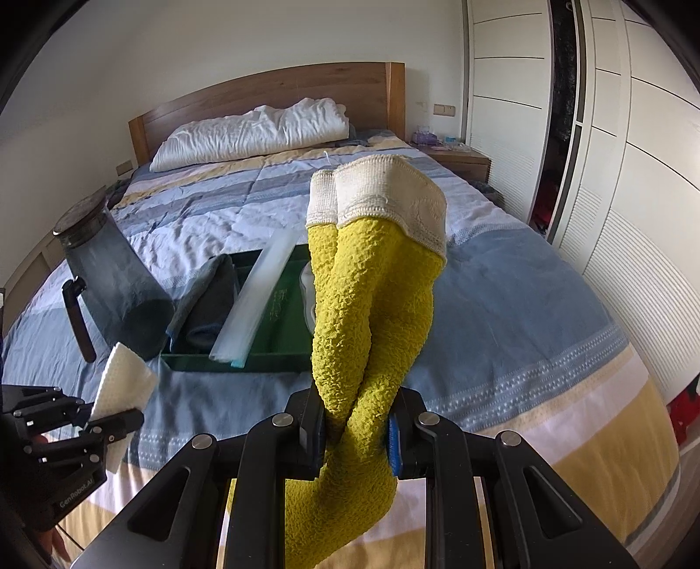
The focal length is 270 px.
How far off is the surface at (289,388) from whoever took this picture?

0.289 m

Find the distance between the wooden headboard at pixel (271,92) and the camera.

1.216 m

what's the real distance the white pillow at pixel (258,131) to the wooden headboard at pixel (271,92)

0.495 m

Answer this for the image: the white pillow at pixel (258,131) closer to the camera than the surface at (505,428)?

No

If I'm looking through this camera, how far away is the surface at (524,184)?

1.189 m

Of the surface at (572,230) and the surface at (413,108), which sits deeper in the scene?

The surface at (413,108)

What's the camera's distance to the surface at (144,212)?

0.811 m

What distance separates the surface at (151,454) from the camera?

0.209 m

